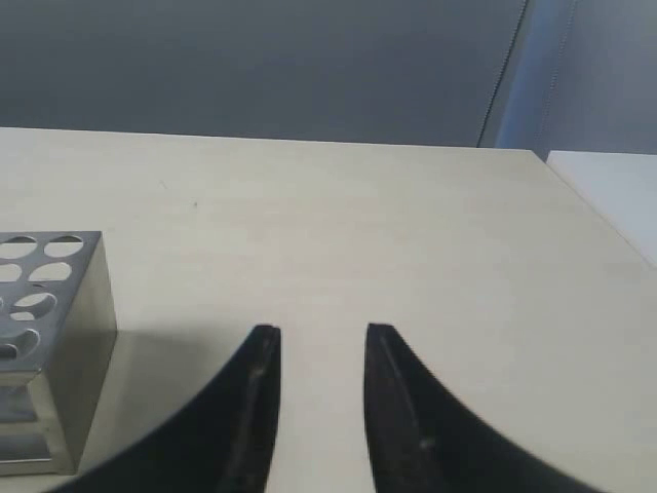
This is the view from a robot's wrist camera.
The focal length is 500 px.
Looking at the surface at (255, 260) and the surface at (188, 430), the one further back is the surface at (255, 260).
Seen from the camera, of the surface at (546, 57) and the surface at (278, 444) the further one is the surface at (546, 57).
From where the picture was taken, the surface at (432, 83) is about 36 in away.
